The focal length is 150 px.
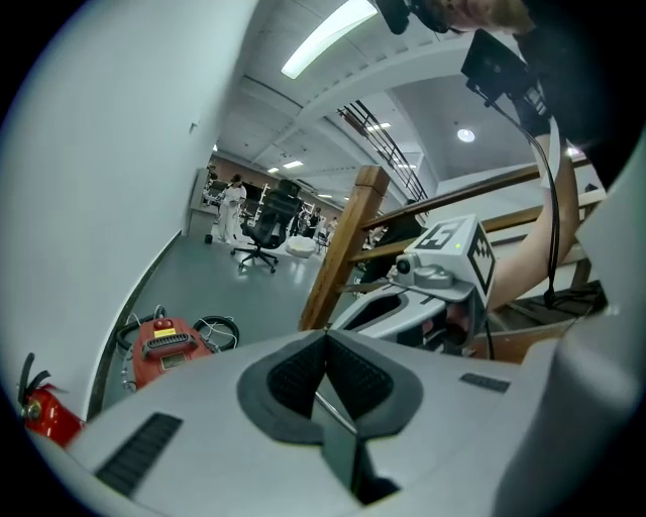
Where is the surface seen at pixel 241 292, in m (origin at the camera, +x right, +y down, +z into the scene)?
(-0.762, 0.326, 1.309)

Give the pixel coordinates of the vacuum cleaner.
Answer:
(163,345)

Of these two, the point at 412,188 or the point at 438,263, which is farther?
the point at 412,188

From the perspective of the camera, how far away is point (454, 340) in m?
0.11

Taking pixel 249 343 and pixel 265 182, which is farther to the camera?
pixel 265 182

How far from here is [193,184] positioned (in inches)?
65.56

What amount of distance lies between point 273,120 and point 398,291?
4097mm

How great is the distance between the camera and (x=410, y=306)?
0.385 feet

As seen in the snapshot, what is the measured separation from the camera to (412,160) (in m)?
4.74

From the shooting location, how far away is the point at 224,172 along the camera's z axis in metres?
4.44

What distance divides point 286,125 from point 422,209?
3.67 meters

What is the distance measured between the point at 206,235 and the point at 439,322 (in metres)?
2.56

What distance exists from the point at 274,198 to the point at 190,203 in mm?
1428

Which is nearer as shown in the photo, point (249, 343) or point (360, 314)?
point (360, 314)

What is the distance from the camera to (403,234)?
1.81 meters

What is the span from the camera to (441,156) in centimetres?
393.7

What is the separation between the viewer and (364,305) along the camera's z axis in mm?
161

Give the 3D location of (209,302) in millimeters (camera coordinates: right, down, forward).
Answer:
(-879, 348, 994)
